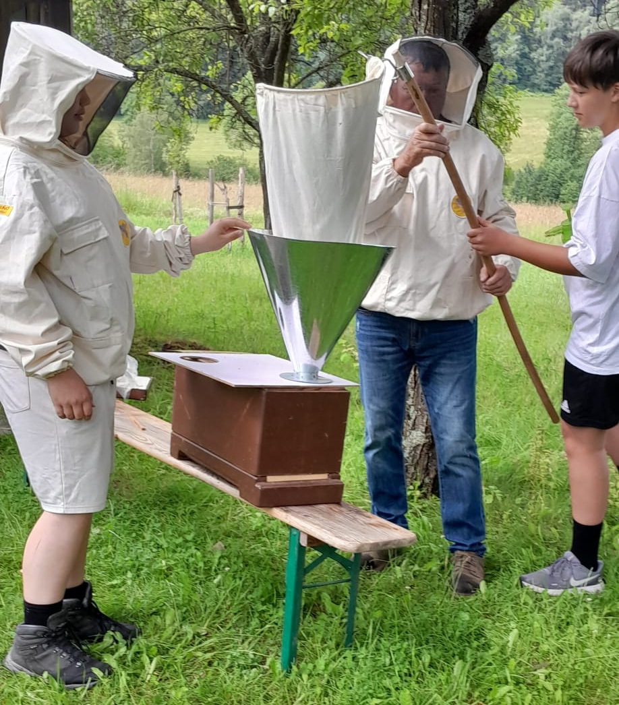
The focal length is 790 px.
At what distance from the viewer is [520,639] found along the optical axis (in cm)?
276

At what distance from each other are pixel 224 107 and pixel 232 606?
34.6 feet

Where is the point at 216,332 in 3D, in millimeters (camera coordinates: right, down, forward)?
(-850, -182, 7266)

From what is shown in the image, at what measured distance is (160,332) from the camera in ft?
24.0

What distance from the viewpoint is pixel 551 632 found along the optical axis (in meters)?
2.78

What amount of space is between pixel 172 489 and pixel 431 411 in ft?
5.13

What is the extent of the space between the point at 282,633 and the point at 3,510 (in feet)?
5.53

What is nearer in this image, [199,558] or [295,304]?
[295,304]

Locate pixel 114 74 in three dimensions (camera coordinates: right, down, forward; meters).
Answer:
(-0.56, -0.80, 2.29)

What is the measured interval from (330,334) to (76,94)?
1.05 metres

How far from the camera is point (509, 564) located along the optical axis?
131 inches

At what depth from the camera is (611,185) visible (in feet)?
8.63

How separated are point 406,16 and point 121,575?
7635 mm

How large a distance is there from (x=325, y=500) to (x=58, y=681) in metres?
1.00

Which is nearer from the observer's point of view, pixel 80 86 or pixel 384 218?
pixel 80 86

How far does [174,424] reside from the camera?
303 cm

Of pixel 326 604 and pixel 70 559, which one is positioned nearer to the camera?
pixel 70 559

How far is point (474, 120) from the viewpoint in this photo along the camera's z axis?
4078 millimetres

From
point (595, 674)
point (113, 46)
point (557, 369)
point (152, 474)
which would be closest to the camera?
point (595, 674)

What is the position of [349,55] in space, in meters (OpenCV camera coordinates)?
(0.43, -3.17, 8.46)

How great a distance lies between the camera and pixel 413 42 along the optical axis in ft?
9.04

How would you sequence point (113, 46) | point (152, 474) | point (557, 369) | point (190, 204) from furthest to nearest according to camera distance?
point (190, 204)
point (113, 46)
point (557, 369)
point (152, 474)

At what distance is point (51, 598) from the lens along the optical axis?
245 centimetres
